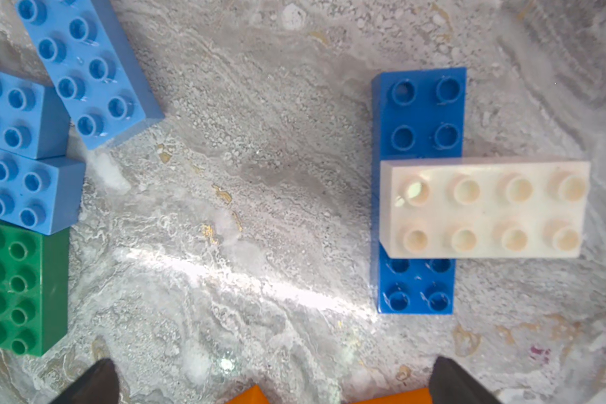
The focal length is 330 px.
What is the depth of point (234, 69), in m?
0.152
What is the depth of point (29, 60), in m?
0.162
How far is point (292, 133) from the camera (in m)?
0.155
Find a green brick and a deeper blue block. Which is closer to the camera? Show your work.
Green brick: pixel (24, 273), depth ~ 15.9 cm
Deeper blue block: pixel (66, 11), depth ~ 13.7 cm
Comparison: 13.7 < 15.9
Closer: deeper blue block
